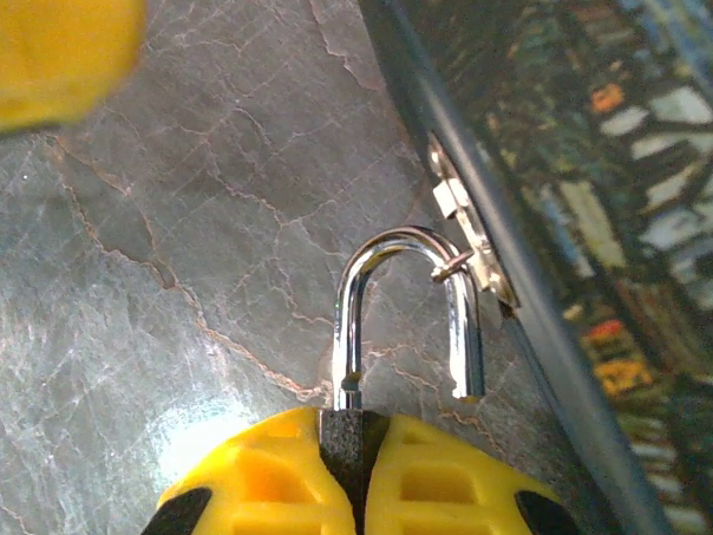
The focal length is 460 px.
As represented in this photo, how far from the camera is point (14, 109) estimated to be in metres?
0.08

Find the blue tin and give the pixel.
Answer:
(595, 161)

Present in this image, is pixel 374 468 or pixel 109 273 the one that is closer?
pixel 374 468

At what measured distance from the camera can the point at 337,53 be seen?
0.450 ft

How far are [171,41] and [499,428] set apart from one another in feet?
0.51

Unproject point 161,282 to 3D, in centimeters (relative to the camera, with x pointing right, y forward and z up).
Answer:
(-5.8, 13.6, -0.5)

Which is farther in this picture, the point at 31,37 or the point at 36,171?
the point at 36,171

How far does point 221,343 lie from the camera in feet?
0.42

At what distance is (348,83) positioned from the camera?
0.439ft

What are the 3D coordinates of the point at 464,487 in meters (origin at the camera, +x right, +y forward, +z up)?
(0.016, 0.069, -0.033)

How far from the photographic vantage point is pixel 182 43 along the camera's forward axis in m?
0.15

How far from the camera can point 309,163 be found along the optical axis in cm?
13.2

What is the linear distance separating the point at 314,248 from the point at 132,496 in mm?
83

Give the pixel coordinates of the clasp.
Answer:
(472,239)

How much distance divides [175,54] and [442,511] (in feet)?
0.51

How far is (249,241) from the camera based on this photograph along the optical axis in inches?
5.18

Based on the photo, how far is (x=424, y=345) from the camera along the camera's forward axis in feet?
0.37

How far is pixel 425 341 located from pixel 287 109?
7.9 centimetres

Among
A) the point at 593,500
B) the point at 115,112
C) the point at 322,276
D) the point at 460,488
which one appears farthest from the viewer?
the point at 115,112
